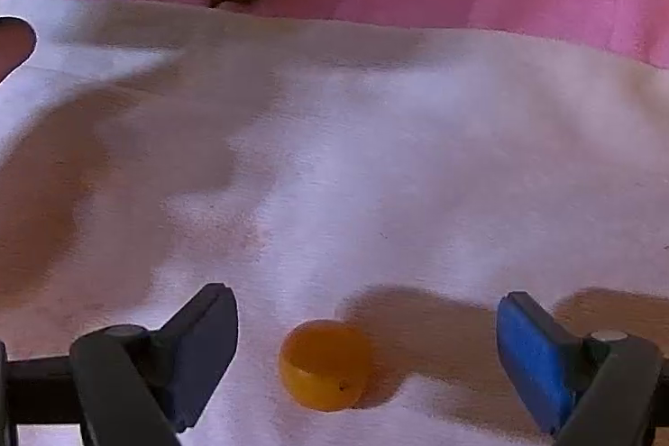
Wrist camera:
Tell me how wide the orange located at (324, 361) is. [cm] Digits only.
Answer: 2.4
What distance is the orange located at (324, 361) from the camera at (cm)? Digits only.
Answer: 16.8
